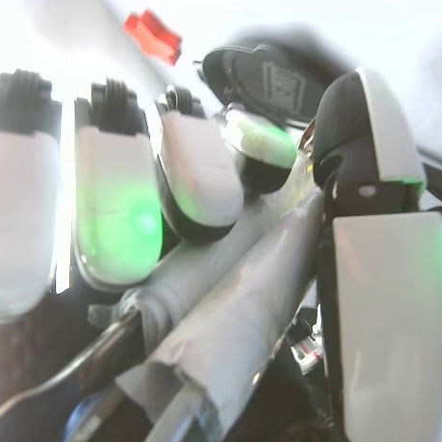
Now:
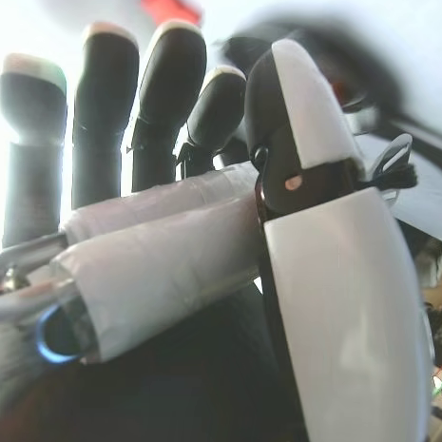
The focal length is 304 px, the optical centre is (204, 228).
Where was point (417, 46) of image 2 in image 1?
[383, 54]
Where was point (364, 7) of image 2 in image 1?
[329, 19]
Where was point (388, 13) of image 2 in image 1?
[351, 23]
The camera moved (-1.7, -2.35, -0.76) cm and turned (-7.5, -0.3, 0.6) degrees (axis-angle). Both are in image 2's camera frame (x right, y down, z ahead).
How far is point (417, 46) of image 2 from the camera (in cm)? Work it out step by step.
Match in image 1: (383, 54)
Lens distortion: too large to triangulate
Depth ≈ 17.5 cm
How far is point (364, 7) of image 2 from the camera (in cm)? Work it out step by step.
Match in image 1: (329, 19)
Lens distortion: too large to triangulate
Depth ≈ 17.0 cm
